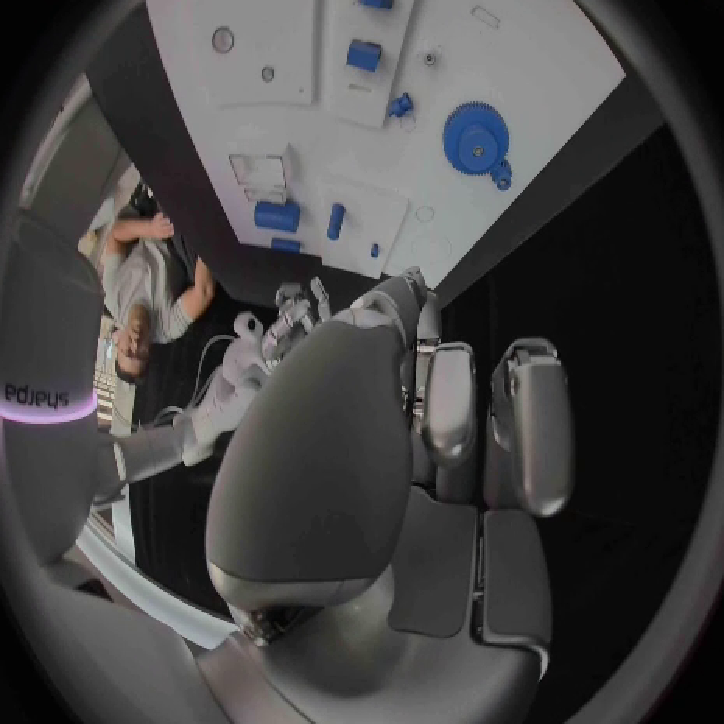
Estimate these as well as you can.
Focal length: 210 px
Input: Which one is closer to the lens, the surface at column 477, row 195 or the surface at column 209, row 287, in this image?
Output: the surface at column 477, row 195
Input: Estimate the distance between the camera and the surface at column 528, row 200.
Output: 0.168 meters
Input: Can you estimate how far the surface at column 528, row 200 is from the surface at column 281, row 327?
Output: 0.347 meters
Input: is the surface at column 281, row 327 behind the surface at column 405, row 220 depth-wise
Output: yes
